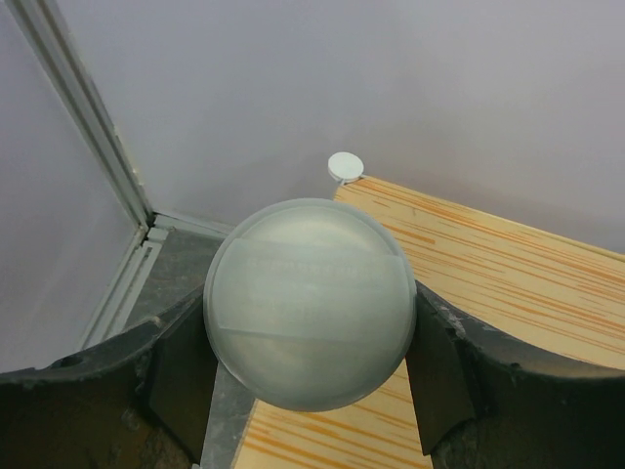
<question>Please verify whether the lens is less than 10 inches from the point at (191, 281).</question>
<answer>nope</answer>
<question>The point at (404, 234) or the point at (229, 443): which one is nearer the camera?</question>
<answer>the point at (404, 234)</answer>
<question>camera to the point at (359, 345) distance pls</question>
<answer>4.5 inches</answer>
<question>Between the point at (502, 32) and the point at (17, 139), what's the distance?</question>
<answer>19.9 inches</answer>
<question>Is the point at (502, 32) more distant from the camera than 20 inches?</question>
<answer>nope</answer>
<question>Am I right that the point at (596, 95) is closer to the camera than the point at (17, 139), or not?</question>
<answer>yep</answer>
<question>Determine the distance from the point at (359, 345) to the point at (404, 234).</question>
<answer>9.9 inches</answer>
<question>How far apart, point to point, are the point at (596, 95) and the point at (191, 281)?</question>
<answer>23.3 inches</answer>
